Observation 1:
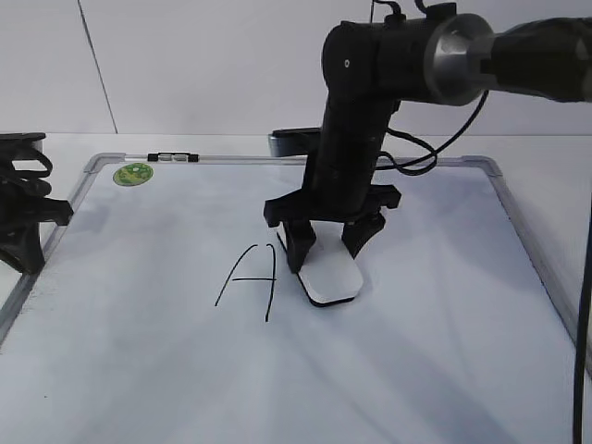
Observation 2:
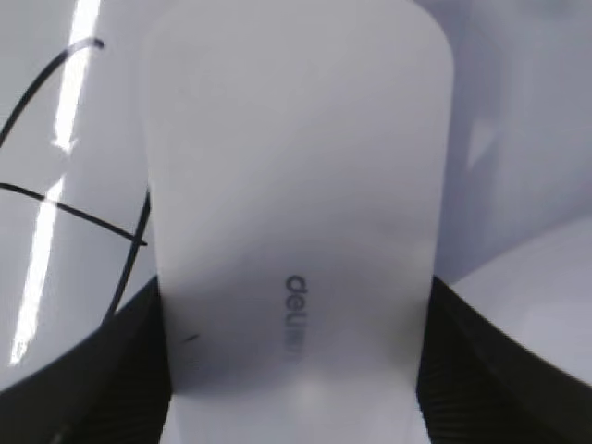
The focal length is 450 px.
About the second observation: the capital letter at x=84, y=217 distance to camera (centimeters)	15
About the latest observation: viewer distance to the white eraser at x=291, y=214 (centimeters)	9
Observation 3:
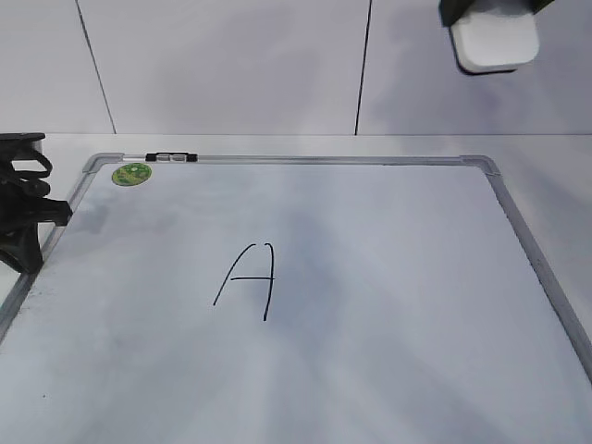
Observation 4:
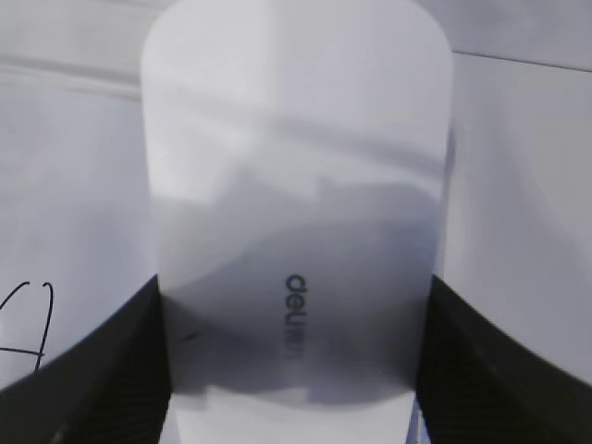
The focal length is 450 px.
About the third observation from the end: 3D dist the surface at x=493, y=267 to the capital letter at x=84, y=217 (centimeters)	13
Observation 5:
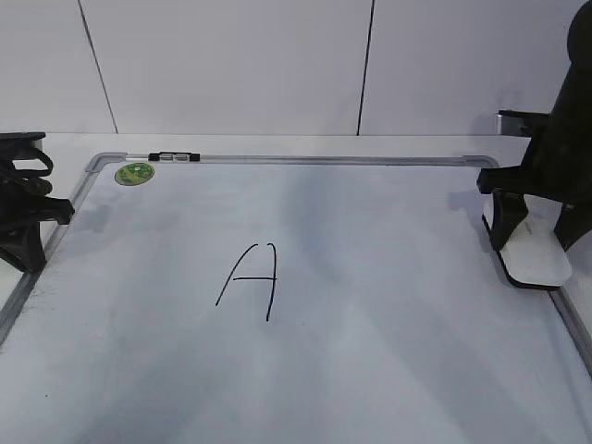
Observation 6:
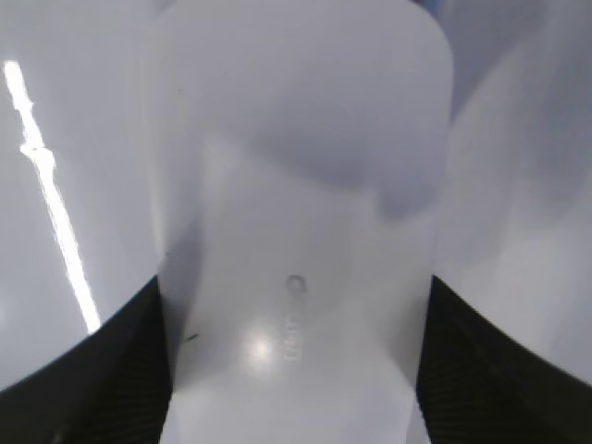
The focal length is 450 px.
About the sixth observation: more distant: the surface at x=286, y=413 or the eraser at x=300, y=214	surface at x=286, y=413
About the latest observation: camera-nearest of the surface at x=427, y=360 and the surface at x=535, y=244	surface at x=427, y=360
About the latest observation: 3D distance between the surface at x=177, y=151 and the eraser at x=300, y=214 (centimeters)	3
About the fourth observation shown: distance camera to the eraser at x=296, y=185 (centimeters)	9
